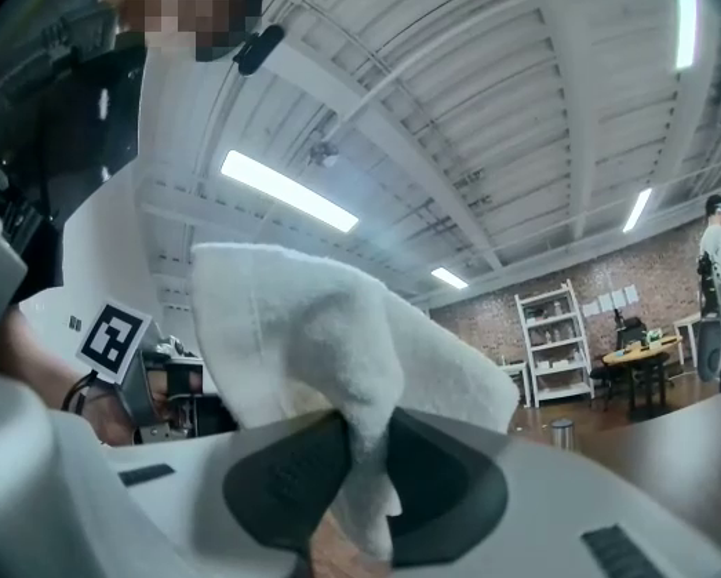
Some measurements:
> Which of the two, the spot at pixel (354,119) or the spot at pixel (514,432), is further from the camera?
the spot at pixel (514,432)
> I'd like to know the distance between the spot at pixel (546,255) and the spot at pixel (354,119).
roughly 4.04 m
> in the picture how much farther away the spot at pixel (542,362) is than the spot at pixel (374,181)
roughly 0.61 m
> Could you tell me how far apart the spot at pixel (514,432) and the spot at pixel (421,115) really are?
roughly 3.72 m
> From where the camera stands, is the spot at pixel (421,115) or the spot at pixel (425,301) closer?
the spot at pixel (421,115)
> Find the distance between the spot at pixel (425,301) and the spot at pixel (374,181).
roughly 3.94 m
